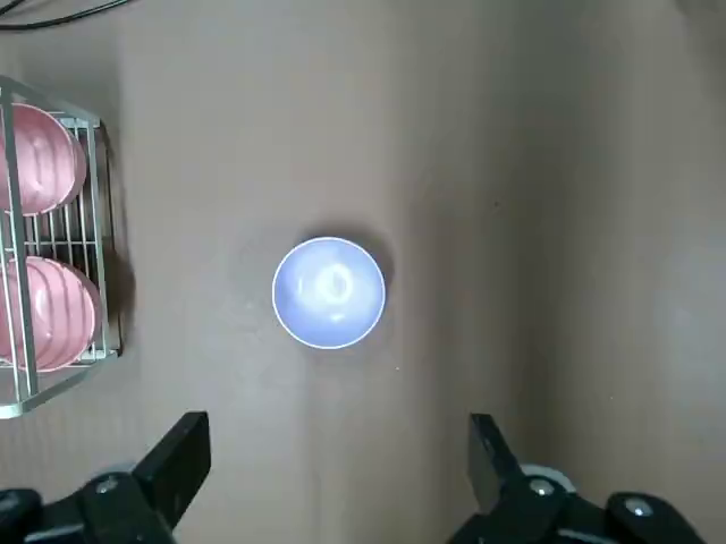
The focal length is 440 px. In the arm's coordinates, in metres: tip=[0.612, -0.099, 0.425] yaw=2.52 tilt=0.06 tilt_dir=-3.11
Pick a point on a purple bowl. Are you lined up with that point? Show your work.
Purple bowl: pixel (329, 290)
Going straight down, the gripper lands at: (348, 289)
Error right in the image ≈ -0.025 m
Error up in the image ≈ -0.002 m
Image right, in the arm's axes = (cos(yaw), sin(yaw)) = (cos(2.52), sin(2.52)) = (-0.813, 0.582)
Image up, in the arm's axes = (-sin(yaw), cos(yaw)) = (-0.582, -0.813)
Move = error right * image right + error up * image up = -0.025 * (-0.813, 0.582) + (-0.002) * (-0.582, -0.813) = (0.021, -0.013) m
New position = tip + move = (0.612, -0.099) + (0.021, -0.013) = (0.633, -0.112) m
Length of the move = sqrt(0.021^2 + (-0.013)^2) = 0.025 m
Lined up (within 0.02 m)? 0.025 >= 0.02, so no
